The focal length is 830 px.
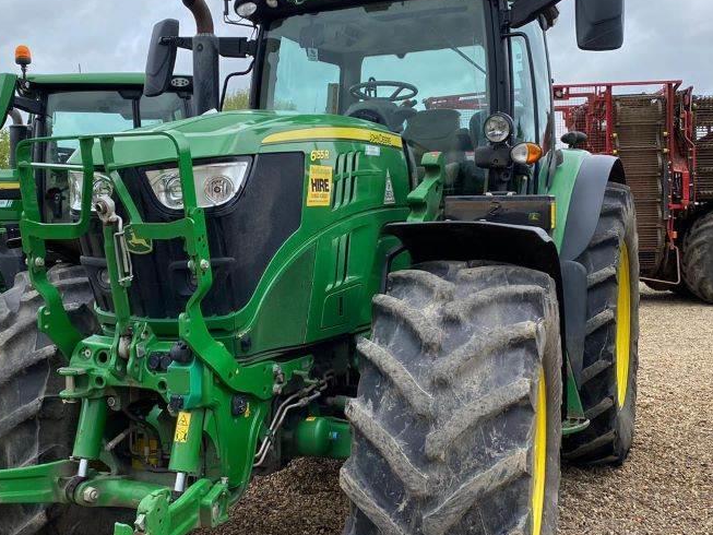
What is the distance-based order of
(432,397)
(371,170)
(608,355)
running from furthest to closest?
1. (608,355)
2. (371,170)
3. (432,397)

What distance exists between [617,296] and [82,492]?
2.66 meters

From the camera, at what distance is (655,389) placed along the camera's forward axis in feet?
21.0

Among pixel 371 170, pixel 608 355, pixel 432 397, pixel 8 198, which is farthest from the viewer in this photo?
pixel 8 198

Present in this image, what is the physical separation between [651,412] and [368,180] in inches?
135

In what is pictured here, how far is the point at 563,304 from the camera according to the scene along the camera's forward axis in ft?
11.3

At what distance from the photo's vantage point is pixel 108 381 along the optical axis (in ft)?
8.37

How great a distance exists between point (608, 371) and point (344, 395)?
1.44 m

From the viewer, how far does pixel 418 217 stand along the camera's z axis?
3.12 meters

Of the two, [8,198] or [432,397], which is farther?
[8,198]

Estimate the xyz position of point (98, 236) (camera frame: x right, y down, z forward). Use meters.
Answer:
(-0.85, -0.10, 2.69)

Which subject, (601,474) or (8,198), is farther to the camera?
(8,198)

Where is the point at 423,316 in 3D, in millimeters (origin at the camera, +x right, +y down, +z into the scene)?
(195, 144, 2482)

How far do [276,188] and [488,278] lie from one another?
0.75 metres

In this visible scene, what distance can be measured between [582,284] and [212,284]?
1.72m

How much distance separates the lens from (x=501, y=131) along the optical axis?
10.6 ft

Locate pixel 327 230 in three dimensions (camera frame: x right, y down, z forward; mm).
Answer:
(-104, -128, 2906)

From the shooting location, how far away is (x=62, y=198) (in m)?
5.20

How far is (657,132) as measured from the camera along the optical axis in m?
10.9

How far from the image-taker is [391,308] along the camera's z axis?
255 cm

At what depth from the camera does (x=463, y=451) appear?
228cm

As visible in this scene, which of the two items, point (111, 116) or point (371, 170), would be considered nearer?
point (371, 170)

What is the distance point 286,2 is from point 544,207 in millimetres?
1530
